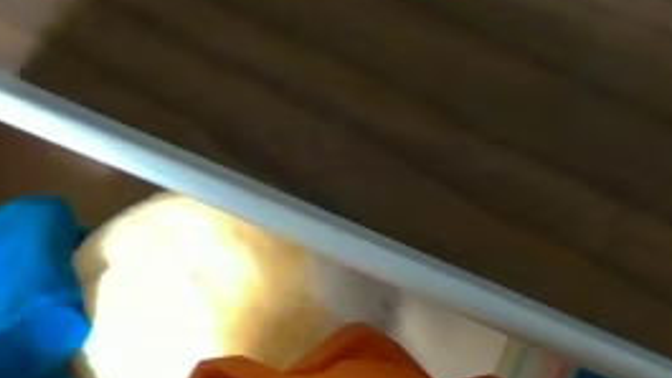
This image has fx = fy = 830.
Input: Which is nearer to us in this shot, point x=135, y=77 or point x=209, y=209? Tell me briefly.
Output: Looks like point x=209, y=209.
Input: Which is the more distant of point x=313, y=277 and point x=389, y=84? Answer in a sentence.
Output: My answer is point x=389, y=84.
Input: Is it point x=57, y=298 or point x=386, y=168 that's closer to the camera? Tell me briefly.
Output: Point x=57, y=298.
